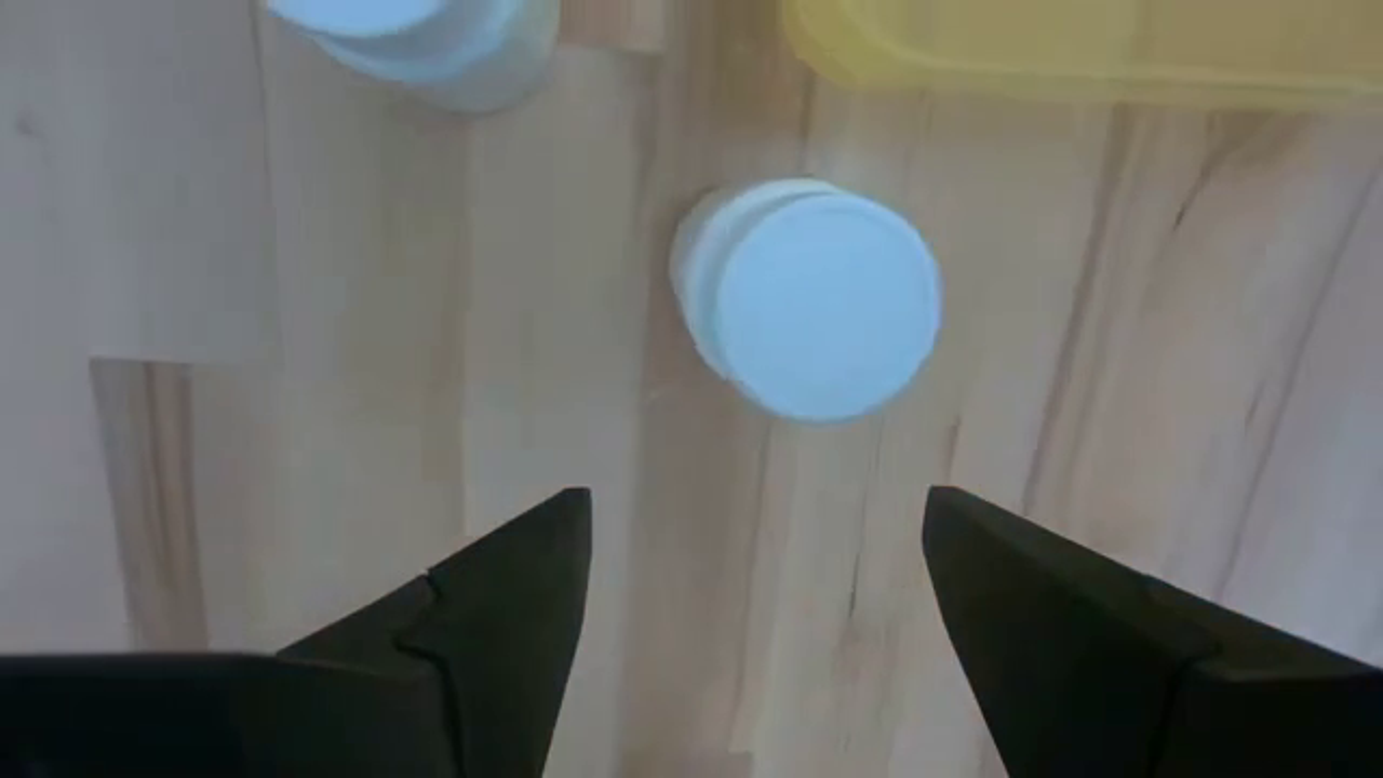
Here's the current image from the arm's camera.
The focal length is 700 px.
Q: To have a horizontal scan of the image reach the round cap at pixel [828, 292] only after the white pill bottle at pixel [463, 50], should it begin at the left or right edge?
Options: left | right
A: left
Q: Suppose the white pill bottle at pixel [463, 50] moved straight down the image without any sideways drift. Would it end up in the right half of the frame?
Options: no | yes
A: no
